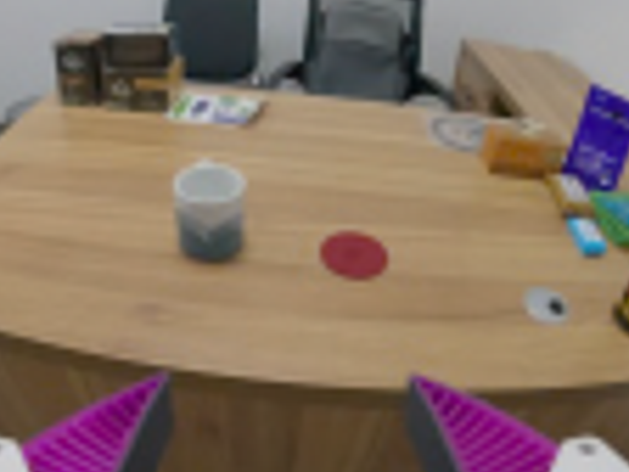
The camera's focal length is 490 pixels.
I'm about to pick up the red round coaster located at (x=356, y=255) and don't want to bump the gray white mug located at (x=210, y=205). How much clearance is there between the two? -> 0.103 meters
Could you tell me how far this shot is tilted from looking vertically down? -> 52°
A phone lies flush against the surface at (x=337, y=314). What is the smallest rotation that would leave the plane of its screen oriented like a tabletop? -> 0°
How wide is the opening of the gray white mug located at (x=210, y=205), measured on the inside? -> 0.084 meters
